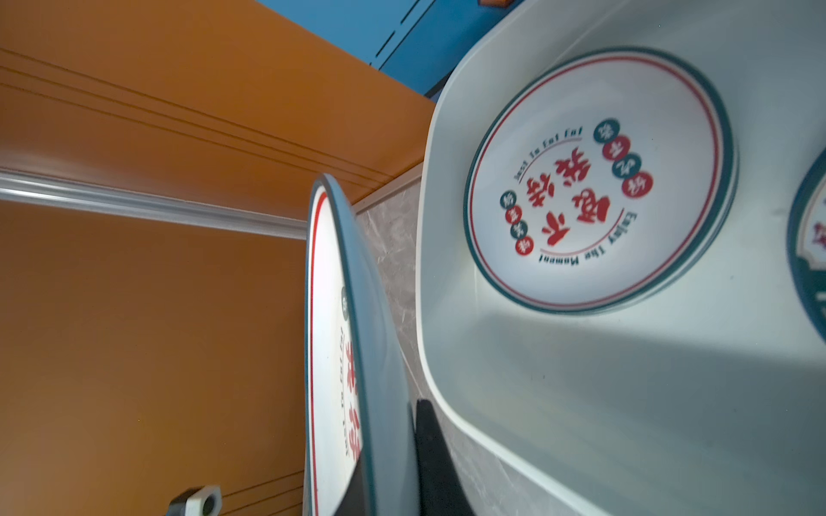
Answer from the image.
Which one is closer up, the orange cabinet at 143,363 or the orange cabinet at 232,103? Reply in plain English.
Going with the orange cabinet at 232,103.
